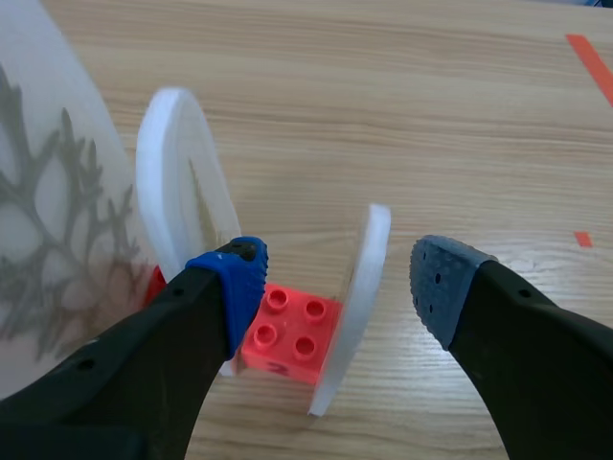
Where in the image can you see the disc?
(362, 287)

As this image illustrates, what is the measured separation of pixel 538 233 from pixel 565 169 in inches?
2.54

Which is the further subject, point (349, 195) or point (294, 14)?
point (294, 14)

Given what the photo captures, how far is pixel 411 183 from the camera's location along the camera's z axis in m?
0.225

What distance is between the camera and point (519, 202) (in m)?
0.223

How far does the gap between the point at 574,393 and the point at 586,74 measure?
0.339m

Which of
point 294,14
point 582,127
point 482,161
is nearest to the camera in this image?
point 482,161

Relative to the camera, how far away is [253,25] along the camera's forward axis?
30.8 cm

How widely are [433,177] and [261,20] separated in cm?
20.4

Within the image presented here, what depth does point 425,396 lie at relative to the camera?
15.8 cm

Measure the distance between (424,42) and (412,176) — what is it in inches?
6.27

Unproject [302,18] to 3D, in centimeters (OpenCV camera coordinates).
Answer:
(-0.6, -18.8, 32.0)

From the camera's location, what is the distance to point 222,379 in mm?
155

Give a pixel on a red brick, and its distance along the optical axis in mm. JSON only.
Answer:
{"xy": [292, 333], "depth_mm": 138}

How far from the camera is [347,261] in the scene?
192 millimetres

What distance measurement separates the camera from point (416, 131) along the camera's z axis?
0.825 ft

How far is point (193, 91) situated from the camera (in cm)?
25.5

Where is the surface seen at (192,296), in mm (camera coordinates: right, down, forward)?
(-29, 15, 93)

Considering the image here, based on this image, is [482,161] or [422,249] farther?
[482,161]
